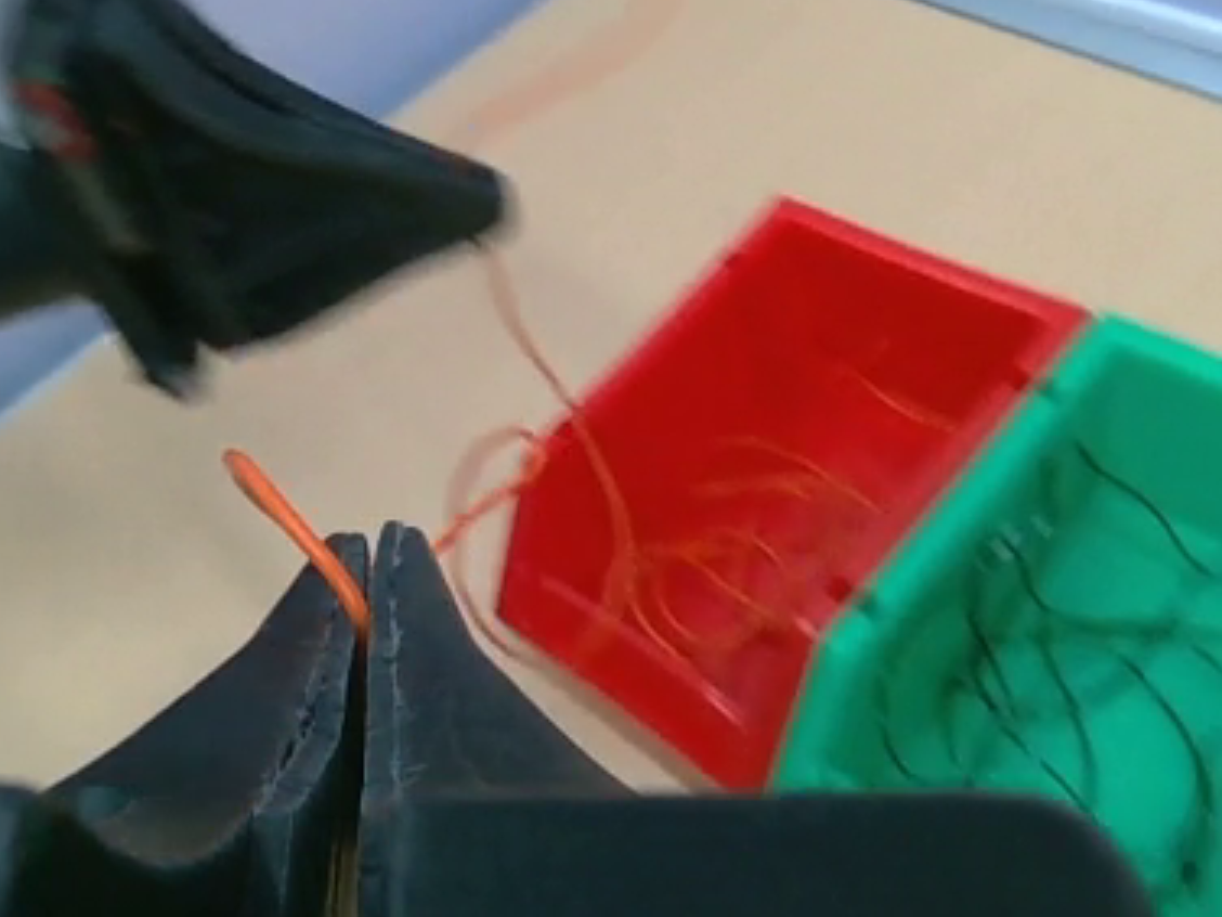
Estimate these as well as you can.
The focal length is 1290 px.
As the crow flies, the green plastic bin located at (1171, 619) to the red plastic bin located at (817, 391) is 6 inches.
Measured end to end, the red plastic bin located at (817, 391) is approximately 7 inches.
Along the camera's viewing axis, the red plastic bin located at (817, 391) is 19 inches out.
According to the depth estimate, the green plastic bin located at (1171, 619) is 15 inches from the camera.
